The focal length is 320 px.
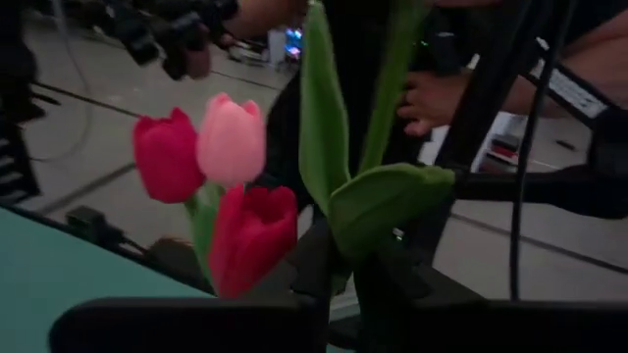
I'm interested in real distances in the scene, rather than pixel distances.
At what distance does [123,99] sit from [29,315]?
317.9 centimetres

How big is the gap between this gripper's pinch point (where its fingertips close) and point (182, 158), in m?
0.093

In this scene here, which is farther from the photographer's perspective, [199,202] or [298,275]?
[199,202]

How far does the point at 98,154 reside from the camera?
2231 mm

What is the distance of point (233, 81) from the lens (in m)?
3.926

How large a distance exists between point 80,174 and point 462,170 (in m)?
2.390

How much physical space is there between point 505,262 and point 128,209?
7.851 feet

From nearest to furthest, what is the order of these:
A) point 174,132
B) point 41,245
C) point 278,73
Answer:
1. point 174,132
2. point 41,245
3. point 278,73

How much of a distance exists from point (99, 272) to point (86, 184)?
6.106 ft

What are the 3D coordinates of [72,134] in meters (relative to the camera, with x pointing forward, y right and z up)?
(2.369, -1.839, 0.338)

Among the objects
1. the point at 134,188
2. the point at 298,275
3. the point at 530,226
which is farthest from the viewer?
the point at 530,226

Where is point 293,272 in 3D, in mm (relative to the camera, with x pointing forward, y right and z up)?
(67, -5, -20)

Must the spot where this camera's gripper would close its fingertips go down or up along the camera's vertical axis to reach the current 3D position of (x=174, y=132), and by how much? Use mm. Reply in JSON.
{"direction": "up", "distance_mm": 42}

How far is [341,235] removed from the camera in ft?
0.278

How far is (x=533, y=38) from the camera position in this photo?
0.198 m

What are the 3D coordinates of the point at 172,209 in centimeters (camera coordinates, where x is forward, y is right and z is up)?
(190.8, -86.8, -17.9)

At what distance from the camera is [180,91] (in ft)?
11.311

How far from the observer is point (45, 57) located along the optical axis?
3.478m

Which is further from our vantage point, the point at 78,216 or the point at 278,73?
the point at 278,73

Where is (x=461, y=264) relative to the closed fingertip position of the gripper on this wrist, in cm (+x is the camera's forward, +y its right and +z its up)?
(188.0, 90.6, -51.4)

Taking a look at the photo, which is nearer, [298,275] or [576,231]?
[298,275]

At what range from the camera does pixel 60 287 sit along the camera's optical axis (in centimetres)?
41.4

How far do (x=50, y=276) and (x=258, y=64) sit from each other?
13.052ft

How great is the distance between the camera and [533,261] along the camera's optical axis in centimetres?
217.0

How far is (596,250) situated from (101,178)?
141.89 inches

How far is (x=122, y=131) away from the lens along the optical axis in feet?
8.382

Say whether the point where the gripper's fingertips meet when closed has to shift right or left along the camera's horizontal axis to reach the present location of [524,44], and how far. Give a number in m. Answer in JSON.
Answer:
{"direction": "right", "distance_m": 0.123}
